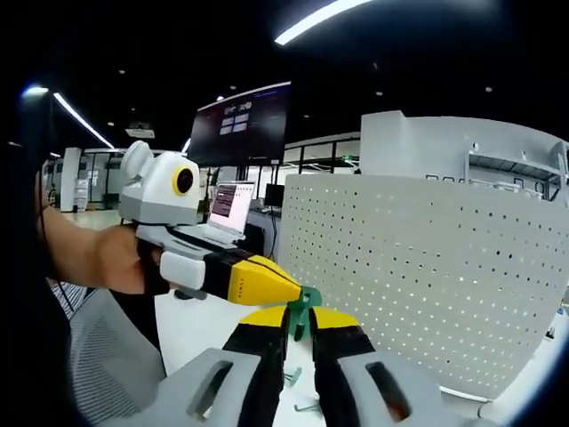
Depth reading at the small green hook near (309,296)?
Answer:
12.5 cm, roughly.
What's the z-distance of the laptop near (227,205) from the camera?
Answer:
Roughly 87.4 cm from the viewpoint.
Which one's further back, the spot at pixel (205,308) or the large dark monitor near (244,111)?
Answer:
It would be the large dark monitor near (244,111).
Can you tell how far the white perforated mounting plate near (427,267) is from the camera?
Answer:
Roughly 24.2 cm from the viewpoint.
I need to know: is the spot at pixel (367,154) nearer the camera than the white table near (204,325) is? True or false?
Answer:
False.
The spot at pixel (299,154) — depth?
Answer:
Roughly 472.4 cm.
How far is the white perforated mounting plate near (427,267) to the white table near (204,325)?
Answer:
About 47.8 cm apart.
